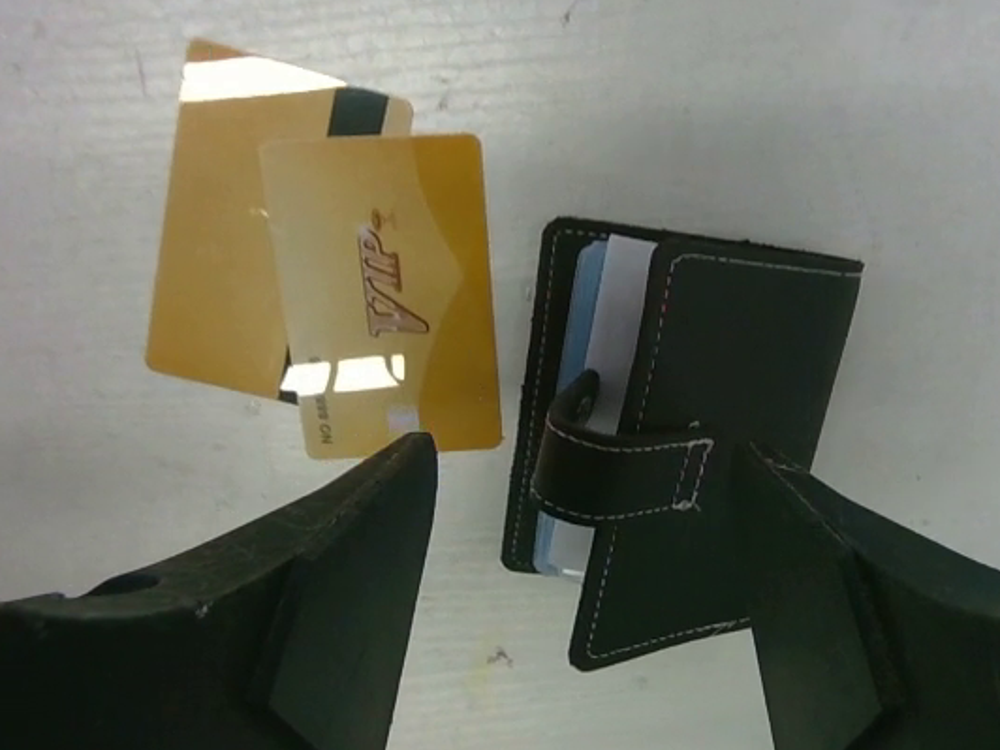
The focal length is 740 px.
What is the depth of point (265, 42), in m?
0.174
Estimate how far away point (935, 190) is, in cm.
19.7
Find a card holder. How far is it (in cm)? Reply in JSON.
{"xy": [743, 322], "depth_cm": 16.7}
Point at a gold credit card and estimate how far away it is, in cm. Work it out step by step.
Position in the image: (376, 218)
Edges: (282, 302), (489, 287)
Apparent span = sqrt((489 - 282)**2 + (302 - 287)**2) = 208 px
True span ~ 5.4 cm
Depth = focal length * true span / apparent span = 740 * 5.4 / 208 = 19.2 cm
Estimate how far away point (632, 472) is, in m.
0.157
